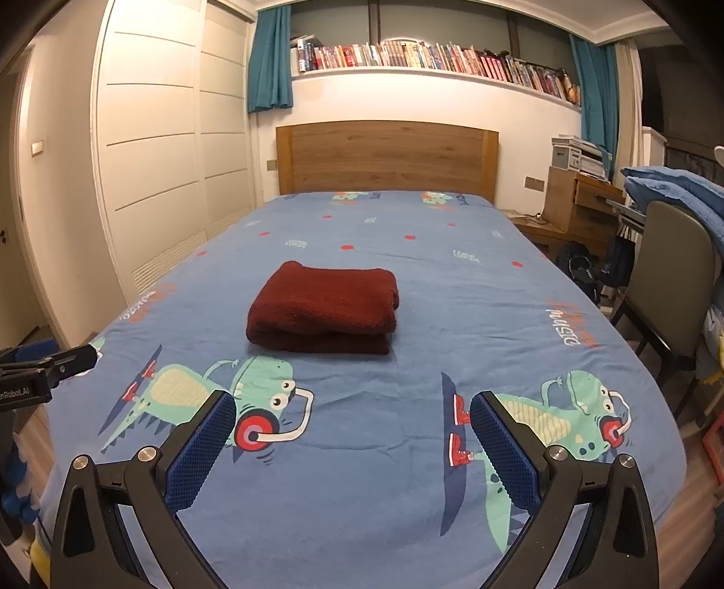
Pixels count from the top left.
> Which has the larger distance to the camera, the surface at <228, 275> or the surface at <215, 368>? Use a full sentence.
Comparing the surface at <215, 368> and the surface at <228, 275>, the more distant object is the surface at <228, 275>.
> Estimate depth: the surface at <242, 141>. Report lengths in meters. Use a full sentence.
From the look of it, the surface at <242, 141> is 1.718 m from the camera.
> farther from camera: the surface at <223, 358> or the surface at <369, 121>? Use a full sentence.
From the camera's viewpoint, the farther of the surface at <223, 358> and the surface at <369, 121> is the surface at <369, 121>.
> From where this photo was taken, how far away is the surface at <257, 226>? Report lengths in meters. Use a full sentence.
The surface at <257, 226> lies at roughly 1.152 m from the camera.
> Give the depth of the surface at <399, 289> relative to the camera. Report lengths in meters. Use a full sentence.
The camera depth at the surface at <399, 289> is 0.655 m.
> I need the actual distance from the surface at <223, 358> to the surface at <215, 368>, not the on-screen one. Report lengths in meters. Use a full sentence.
distance from the surface at <223, 358> to the surface at <215, 368> is roughly 0.030 m
